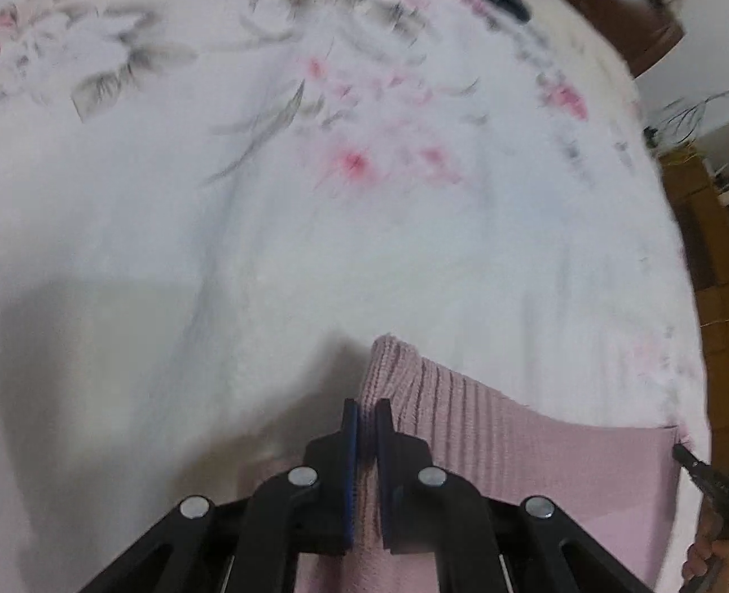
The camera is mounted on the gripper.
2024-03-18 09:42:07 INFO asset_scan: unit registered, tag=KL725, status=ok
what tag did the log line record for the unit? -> the log line recorded the tag KL725.
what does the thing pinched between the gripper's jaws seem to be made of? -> ribbed knit fabric
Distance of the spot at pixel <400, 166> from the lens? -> 193 millimeters
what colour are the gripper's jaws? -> the gripper's jaws are black.
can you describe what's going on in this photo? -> a black gripper is pinching the edge of a dusty pink knit item that's lying on a white cloth with a floral print. over at the right edge, a hand is next to another dark tool that's at the far corner of the pink fabric. some brown things and thin wires are visible past the edge of the white cloth.
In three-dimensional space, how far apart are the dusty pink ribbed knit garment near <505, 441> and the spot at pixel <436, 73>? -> 287 millimeters
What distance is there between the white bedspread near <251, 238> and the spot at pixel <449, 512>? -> 119 millimeters
